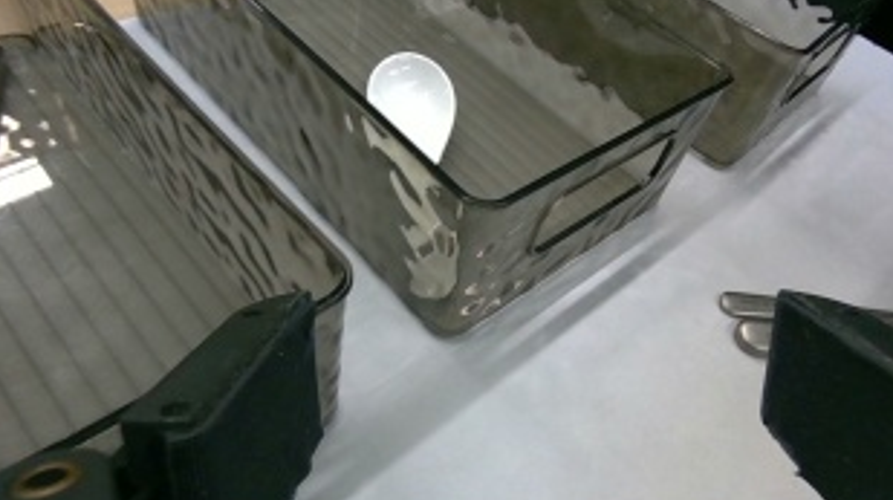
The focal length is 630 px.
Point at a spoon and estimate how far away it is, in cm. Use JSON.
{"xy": [411, 93], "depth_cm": 30.4}
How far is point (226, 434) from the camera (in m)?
0.068
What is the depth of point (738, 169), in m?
0.356
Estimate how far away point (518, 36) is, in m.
0.343
